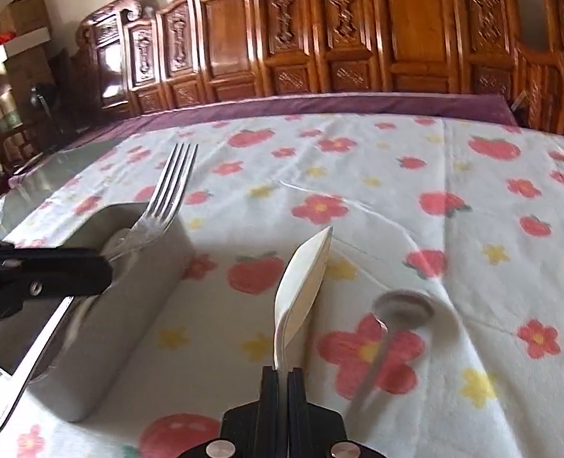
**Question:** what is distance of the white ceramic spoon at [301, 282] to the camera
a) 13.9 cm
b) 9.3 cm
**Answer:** a

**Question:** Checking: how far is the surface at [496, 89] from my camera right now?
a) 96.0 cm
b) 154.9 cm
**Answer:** a

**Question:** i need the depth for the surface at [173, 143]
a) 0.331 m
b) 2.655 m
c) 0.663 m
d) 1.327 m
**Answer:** c

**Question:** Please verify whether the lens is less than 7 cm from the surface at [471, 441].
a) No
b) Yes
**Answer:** a

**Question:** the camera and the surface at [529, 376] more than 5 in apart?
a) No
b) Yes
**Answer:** b

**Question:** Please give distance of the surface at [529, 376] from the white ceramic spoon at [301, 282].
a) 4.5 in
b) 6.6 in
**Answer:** b

